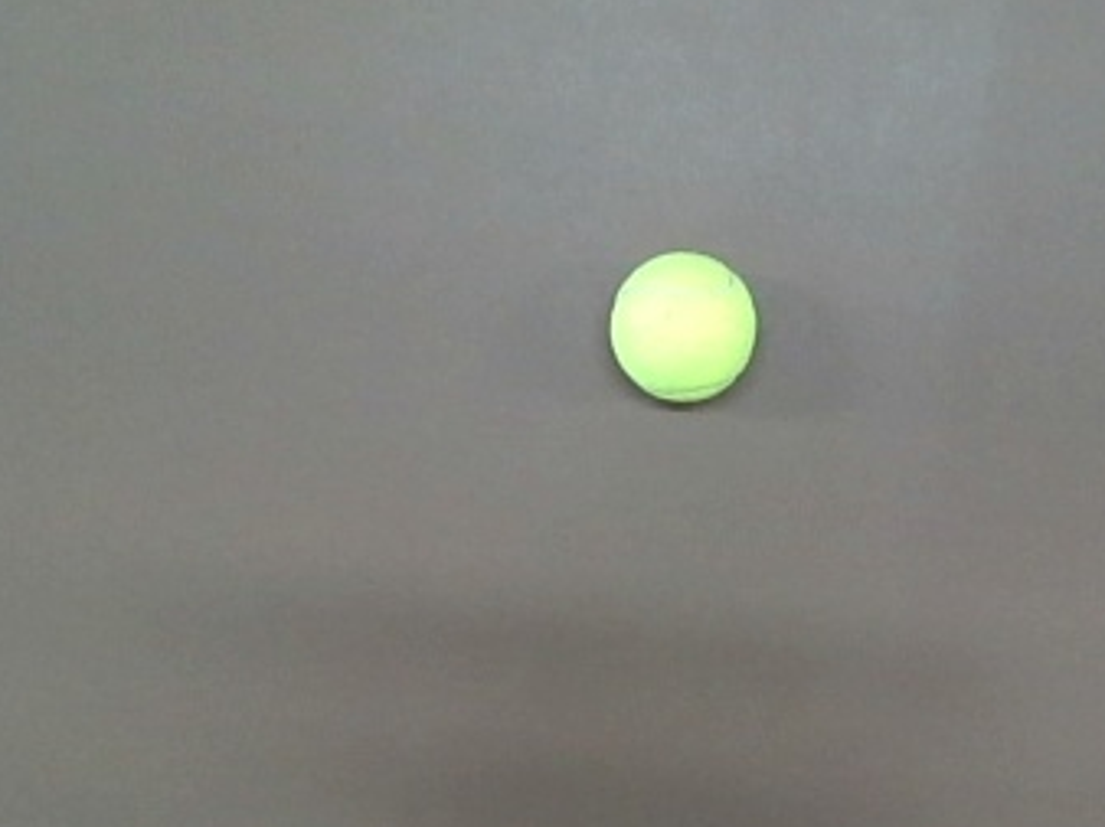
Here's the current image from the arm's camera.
What's the grasp width for the yellow-green tennis ball (centimeters)? Roughly is fine. Just the number.
6

How far from the camera would you say the yellow-green tennis ball is (centimeters)? Roughly is fine. Just the number.
56

